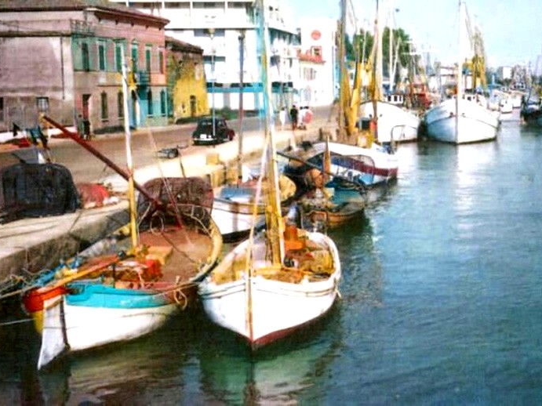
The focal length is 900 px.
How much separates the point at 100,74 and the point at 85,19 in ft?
10.1

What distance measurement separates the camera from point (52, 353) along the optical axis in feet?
48.9

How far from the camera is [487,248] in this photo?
24.8 m

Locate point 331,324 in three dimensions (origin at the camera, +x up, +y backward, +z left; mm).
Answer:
(-2362, -17382, -1170)

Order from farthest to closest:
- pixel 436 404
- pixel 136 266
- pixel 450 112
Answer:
pixel 450 112 > pixel 136 266 > pixel 436 404

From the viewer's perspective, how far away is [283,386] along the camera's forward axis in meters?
14.5

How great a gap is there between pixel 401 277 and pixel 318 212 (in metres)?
5.73

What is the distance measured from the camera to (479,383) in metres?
14.5

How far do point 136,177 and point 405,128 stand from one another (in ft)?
120

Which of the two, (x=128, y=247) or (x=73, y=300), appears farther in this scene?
(x=128, y=247)

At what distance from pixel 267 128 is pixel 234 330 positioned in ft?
12.5

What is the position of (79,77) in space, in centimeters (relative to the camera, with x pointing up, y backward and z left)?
(663, -4764, 1014)

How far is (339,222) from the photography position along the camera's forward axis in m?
27.3

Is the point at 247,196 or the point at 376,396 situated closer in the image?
the point at 376,396

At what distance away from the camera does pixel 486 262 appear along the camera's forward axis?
75.3 feet

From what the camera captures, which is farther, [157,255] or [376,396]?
[157,255]

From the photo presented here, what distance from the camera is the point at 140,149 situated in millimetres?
41577

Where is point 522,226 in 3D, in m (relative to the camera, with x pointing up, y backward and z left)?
(-0.75, -28.25, -7.94)

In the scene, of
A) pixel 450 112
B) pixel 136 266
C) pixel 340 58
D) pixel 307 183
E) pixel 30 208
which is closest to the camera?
pixel 136 266

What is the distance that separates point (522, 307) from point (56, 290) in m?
9.60

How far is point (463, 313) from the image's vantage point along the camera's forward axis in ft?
59.9

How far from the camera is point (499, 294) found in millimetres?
19760

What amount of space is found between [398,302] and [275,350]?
4369 millimetres
